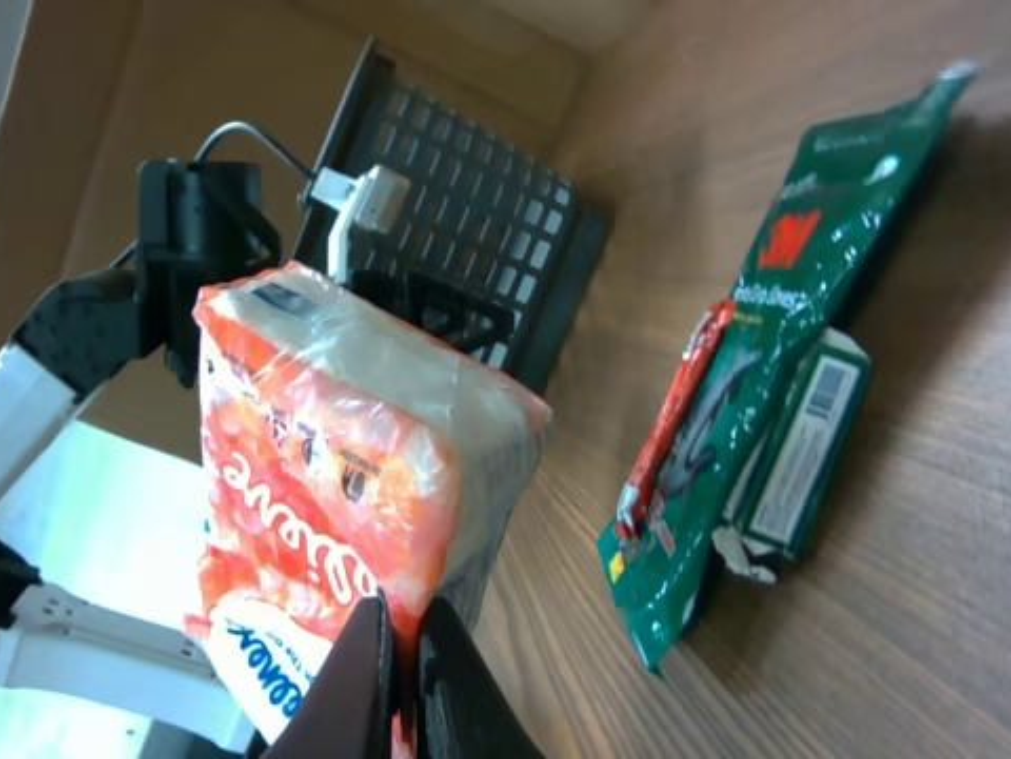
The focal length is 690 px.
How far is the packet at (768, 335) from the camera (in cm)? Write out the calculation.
Real span ~ 27.9 cm
Endpoints: (623, 614), (886, 110)
Apparent span = sqrt((886 - 623)**2 + (614 - 110)**2) = 568 px
Distance = focal length * real span / apparent span = 690 * 27.9 / 568 = 33.9 cm
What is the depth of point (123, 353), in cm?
41.1
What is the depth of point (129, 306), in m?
0.41
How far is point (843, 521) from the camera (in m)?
0.29
